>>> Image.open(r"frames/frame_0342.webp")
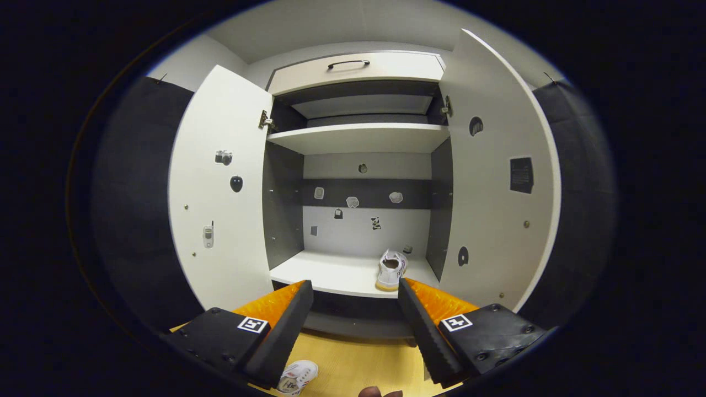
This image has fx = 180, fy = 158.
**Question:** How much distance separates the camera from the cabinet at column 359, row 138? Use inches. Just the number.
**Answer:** 17.3

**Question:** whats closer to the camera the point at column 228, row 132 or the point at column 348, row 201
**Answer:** point at column 228, row 132

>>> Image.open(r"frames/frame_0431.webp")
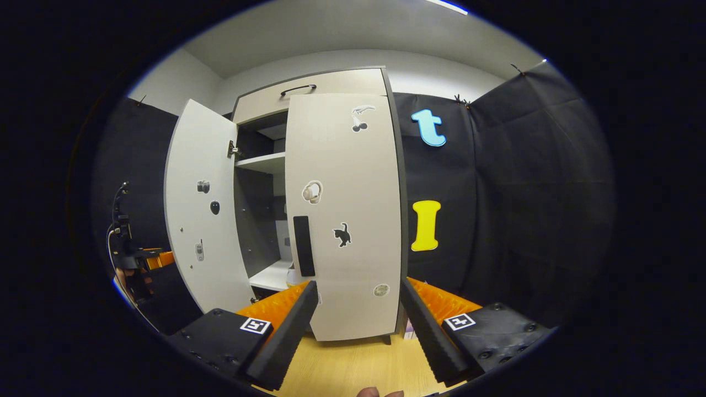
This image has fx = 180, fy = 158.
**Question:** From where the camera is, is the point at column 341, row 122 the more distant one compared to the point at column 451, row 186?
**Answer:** no

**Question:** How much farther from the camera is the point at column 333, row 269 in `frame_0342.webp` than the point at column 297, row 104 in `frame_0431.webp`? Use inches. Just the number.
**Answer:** 5.6

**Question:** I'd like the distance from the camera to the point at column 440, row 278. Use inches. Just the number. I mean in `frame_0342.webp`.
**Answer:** 15.8

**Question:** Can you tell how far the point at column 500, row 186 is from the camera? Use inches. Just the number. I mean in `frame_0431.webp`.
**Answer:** 28.9

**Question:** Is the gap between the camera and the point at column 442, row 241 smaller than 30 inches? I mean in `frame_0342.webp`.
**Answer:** yes

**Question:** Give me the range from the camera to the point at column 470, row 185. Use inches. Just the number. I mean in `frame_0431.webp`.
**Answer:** 36.7

